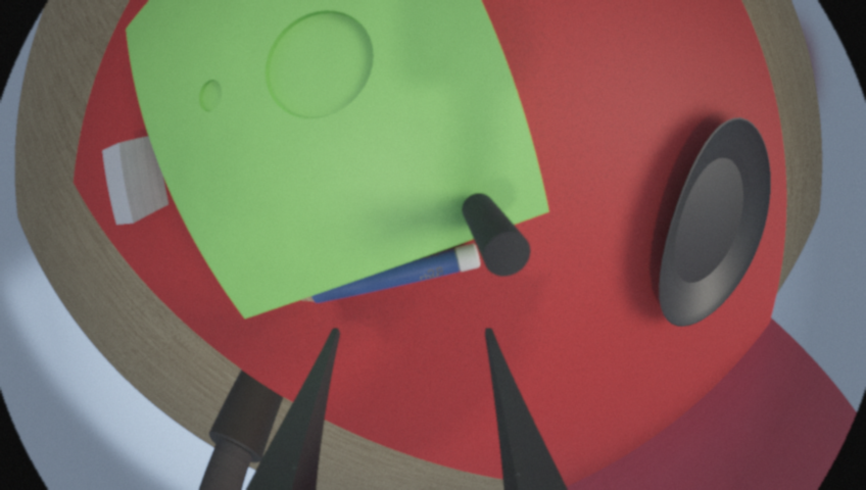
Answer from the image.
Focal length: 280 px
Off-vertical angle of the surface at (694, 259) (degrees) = 90
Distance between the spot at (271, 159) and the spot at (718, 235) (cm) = 35
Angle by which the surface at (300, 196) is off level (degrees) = 0
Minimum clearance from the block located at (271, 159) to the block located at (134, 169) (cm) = 3
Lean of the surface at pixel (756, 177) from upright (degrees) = 62
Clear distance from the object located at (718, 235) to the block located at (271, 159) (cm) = 11
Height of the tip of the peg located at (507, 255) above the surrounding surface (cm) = 4
